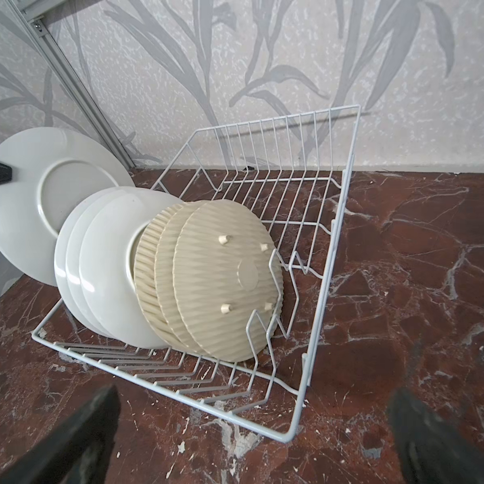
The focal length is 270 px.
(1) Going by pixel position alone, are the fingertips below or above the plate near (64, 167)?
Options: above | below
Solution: below
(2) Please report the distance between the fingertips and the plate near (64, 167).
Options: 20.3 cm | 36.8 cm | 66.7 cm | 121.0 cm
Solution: 36.8 cm
